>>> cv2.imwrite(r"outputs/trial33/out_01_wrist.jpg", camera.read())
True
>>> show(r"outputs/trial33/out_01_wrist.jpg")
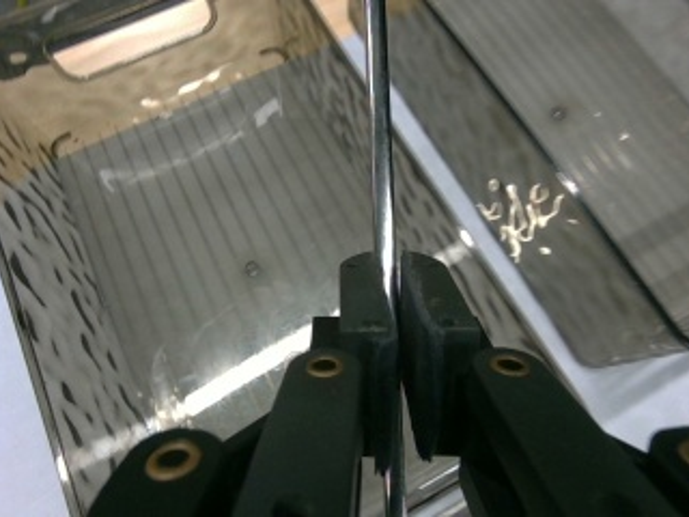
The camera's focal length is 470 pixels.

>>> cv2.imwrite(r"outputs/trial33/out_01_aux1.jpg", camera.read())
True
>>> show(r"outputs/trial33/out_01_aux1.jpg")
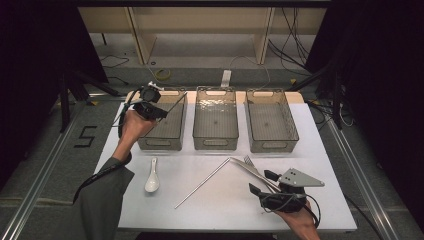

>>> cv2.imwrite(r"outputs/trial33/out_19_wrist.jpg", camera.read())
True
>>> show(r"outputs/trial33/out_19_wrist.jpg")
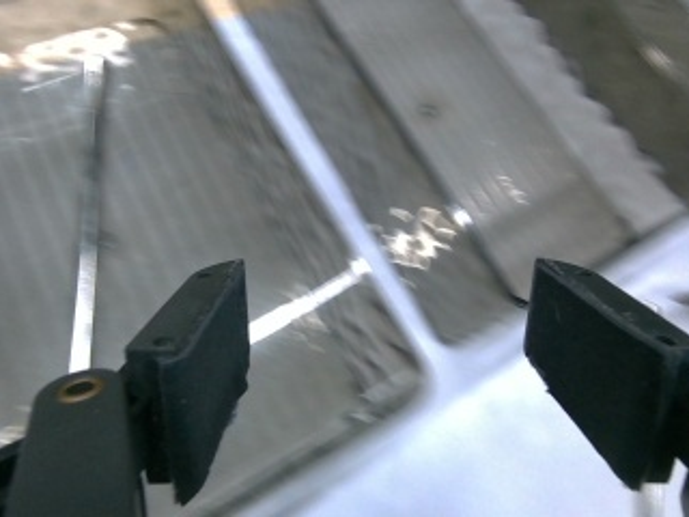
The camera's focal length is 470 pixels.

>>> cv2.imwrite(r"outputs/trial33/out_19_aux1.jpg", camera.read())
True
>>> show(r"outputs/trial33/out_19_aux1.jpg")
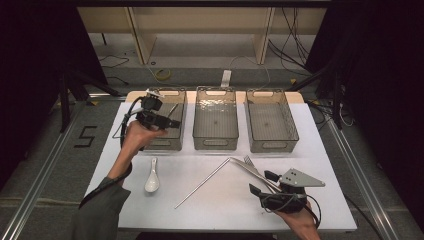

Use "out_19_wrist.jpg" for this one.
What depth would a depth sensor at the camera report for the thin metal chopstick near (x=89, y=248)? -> 222 mm
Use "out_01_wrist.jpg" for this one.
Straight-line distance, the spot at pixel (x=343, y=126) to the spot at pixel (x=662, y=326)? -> 166 mm
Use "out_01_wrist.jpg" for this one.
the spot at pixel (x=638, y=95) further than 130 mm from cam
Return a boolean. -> true
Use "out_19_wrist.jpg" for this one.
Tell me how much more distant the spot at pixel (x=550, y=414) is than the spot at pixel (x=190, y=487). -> 161 mm
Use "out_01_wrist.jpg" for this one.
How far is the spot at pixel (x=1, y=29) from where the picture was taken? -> 213 mm
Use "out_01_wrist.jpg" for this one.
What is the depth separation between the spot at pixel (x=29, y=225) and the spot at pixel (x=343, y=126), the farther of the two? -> 42 mm
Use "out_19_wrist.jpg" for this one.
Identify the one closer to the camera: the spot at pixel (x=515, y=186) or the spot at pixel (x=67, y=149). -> the spot at pixel (x=67, y=149)
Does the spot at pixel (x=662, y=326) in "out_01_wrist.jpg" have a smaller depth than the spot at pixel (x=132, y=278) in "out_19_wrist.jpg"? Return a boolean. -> true
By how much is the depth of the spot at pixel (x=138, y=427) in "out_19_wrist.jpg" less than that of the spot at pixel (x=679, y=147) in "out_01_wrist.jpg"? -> 199 mm
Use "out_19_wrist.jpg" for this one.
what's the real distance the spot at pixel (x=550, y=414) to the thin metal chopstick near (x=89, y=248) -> 239 mm
